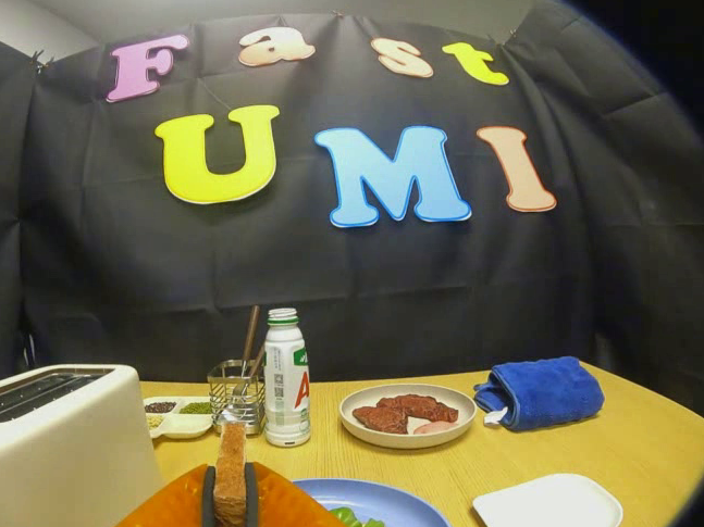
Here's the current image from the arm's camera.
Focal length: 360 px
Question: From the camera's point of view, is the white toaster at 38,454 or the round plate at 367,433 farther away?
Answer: round plate

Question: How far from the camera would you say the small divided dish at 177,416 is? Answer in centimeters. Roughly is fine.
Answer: 46

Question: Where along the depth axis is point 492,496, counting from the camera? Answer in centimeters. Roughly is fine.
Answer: 27

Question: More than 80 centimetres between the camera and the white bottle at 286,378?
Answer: No

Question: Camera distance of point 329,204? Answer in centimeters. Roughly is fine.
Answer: 83

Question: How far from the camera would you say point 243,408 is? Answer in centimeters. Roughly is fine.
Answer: 46

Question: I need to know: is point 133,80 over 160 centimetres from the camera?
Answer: No

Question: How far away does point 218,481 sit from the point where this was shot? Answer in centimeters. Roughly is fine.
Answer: 10

